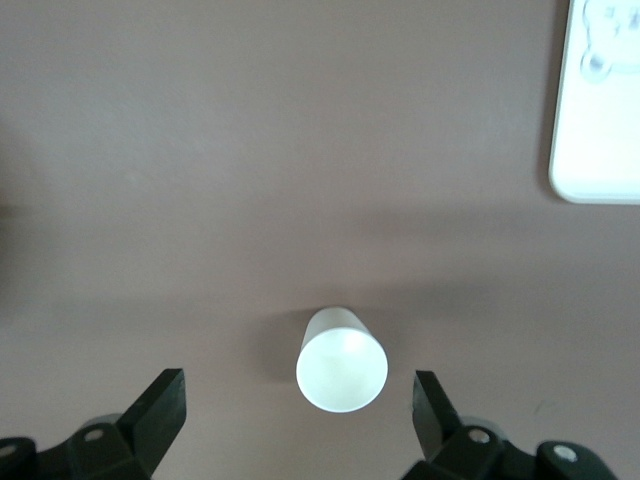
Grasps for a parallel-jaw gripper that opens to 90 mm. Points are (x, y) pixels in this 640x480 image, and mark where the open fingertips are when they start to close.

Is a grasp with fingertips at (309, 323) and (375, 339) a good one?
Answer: No

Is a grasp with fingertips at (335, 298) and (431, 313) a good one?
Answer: No

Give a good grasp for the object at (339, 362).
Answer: [[290, 364], [387, 344]]

